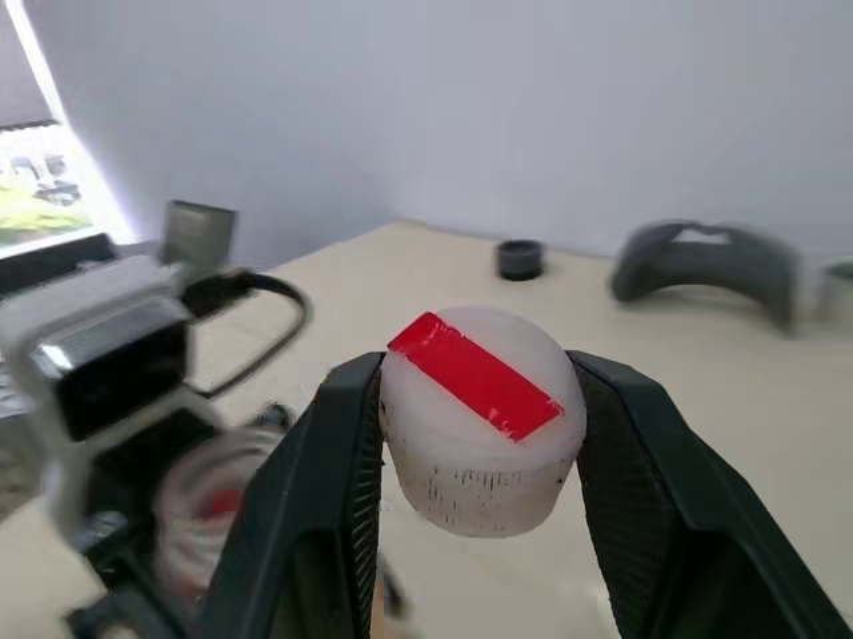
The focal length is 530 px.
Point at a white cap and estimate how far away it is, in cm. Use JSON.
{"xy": [480, 418], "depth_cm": 8.0}
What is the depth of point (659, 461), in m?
0.064
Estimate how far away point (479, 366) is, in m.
0.086
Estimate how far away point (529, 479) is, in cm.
8.0
